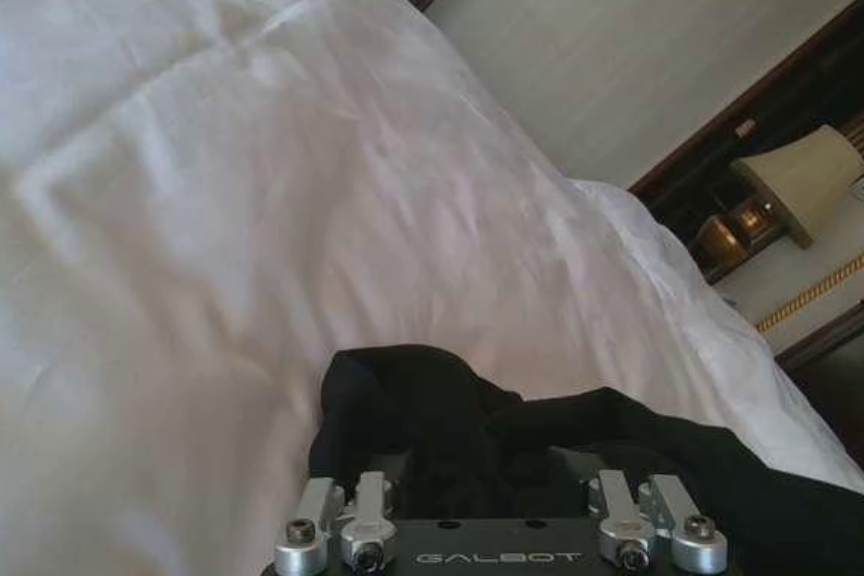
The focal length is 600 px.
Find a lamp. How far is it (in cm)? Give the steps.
Pixel: (807, 175)
Endpoints: (770, 204), (846, 138)
Apparent size = √((846 - 770)² + (204 - 138)²) = 101 px
Real size ≈ 34.3 cm
Depth = focal length × real size / apparent size = 600 × 34.3 / 101 = 203.8 cm
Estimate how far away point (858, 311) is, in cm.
189.2
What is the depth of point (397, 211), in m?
0.40
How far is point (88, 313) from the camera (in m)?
0.16
